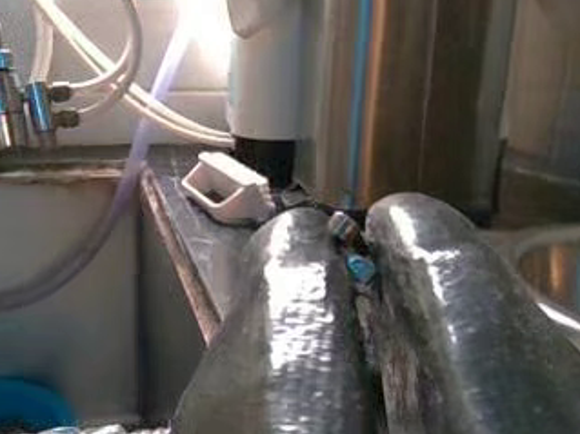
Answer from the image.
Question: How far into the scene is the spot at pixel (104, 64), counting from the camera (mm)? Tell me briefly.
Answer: Somewhere near 501 mm.

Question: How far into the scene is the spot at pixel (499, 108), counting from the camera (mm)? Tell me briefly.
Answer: Somewhere near 395 mm.

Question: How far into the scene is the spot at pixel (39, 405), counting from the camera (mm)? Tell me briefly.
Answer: Somewhere near 520 mm.

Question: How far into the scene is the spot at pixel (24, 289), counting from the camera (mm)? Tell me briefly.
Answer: Somewhere near 541 mm.

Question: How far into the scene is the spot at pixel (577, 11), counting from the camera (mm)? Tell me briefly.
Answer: Somewhere near 514 mm.

